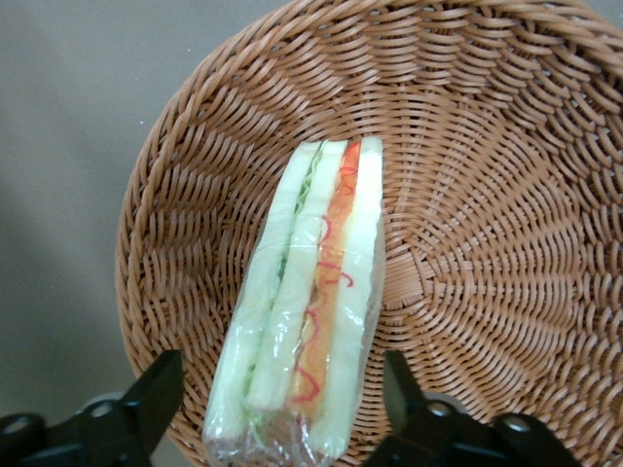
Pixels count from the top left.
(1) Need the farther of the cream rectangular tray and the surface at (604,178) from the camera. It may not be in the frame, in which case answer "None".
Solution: None
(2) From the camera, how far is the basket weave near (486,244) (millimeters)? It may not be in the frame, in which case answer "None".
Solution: 215mm.
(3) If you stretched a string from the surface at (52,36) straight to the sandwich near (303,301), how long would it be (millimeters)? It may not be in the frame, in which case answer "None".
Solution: 233mm.
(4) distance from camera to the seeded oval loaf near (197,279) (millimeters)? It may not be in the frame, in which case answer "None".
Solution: None
